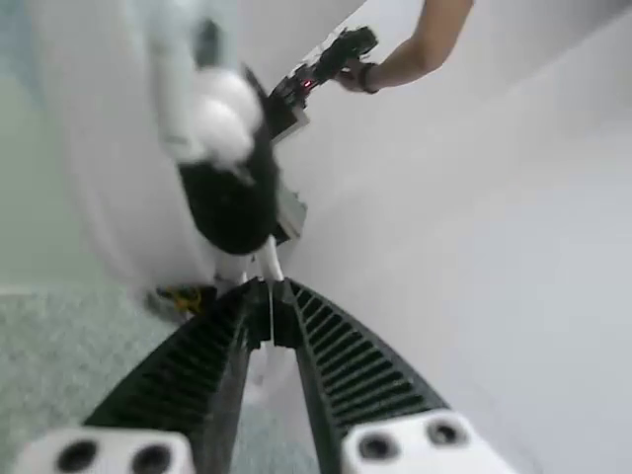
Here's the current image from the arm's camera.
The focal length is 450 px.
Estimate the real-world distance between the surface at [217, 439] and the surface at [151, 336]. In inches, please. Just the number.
14
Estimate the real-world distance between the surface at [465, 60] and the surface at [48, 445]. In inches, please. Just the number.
73
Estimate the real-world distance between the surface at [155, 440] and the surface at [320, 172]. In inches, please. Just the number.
67
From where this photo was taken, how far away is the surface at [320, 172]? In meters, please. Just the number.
1.75
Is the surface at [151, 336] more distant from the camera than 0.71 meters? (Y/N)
N.
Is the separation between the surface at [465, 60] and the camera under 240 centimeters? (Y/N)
Y.
